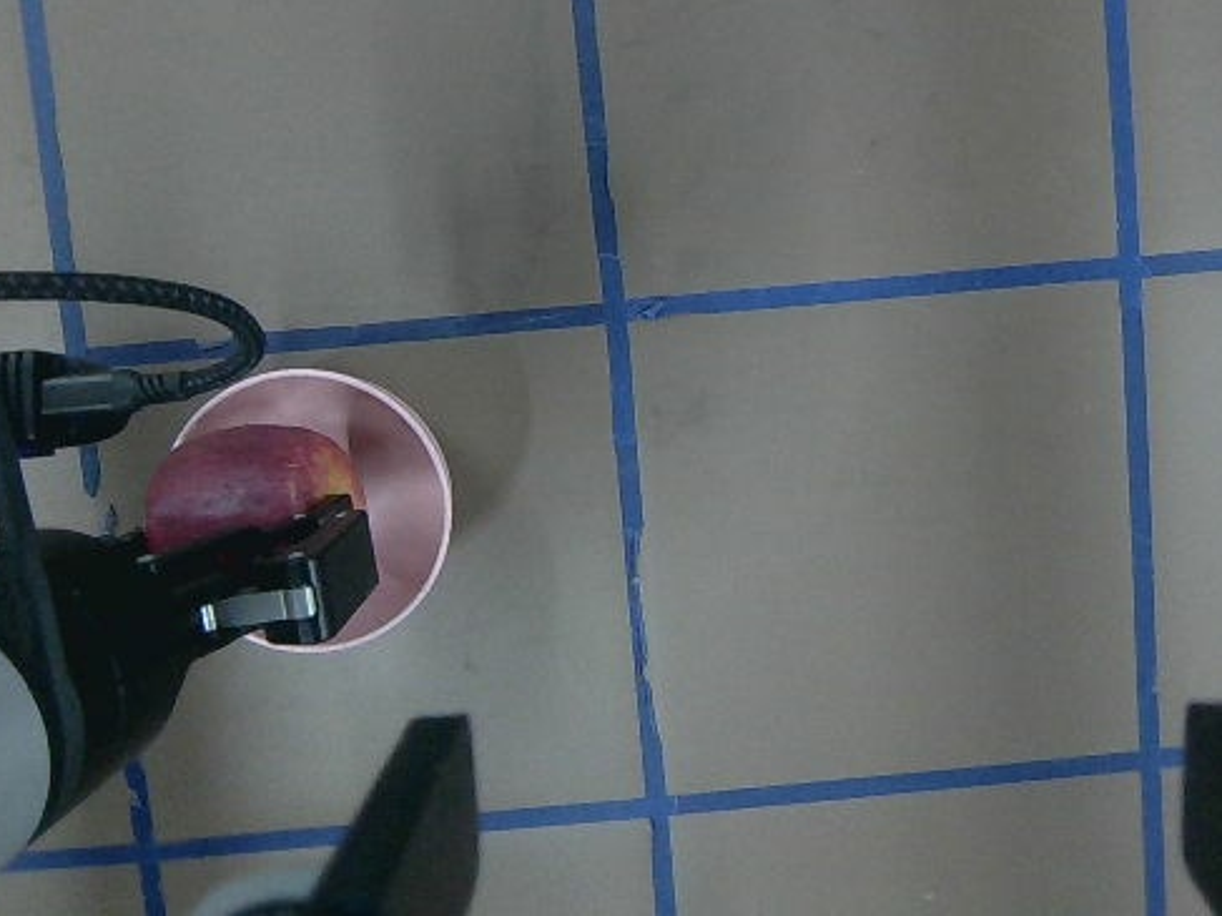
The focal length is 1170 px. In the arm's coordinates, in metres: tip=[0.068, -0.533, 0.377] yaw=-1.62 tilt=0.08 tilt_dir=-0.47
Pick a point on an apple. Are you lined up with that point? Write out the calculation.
Apple: at (259, 475)
Where the gripper would land: (744, 417)
Offset right in the image: about -0.170 m
Offset up in the image: about 0.000 m
Image right, in the arm's axes = (cos(yaw), sin(yaw)) = (cos(-1.62), sin(-1.62)) = (-0.049, -0.999)
Image up, in the arm's axes = (-sin(yaw), cos(yaw)) = (0.999, -0.049)
Move = offset right * image right + offset up * image up = -0.170 * (-0.049, -0.999) + 0.000 * (0.999, -0.049) = (0.008, 0.170) m
Target = tip + move = (0.068, -0.533) + (0.008, 0.170) = (0.076, -0.363) m
Length of the move = sqrt(0.008^2 + 0.170^2) = 0.170 m
Lined up (within 0.02 m)? 0.170 >= 0.02, so no
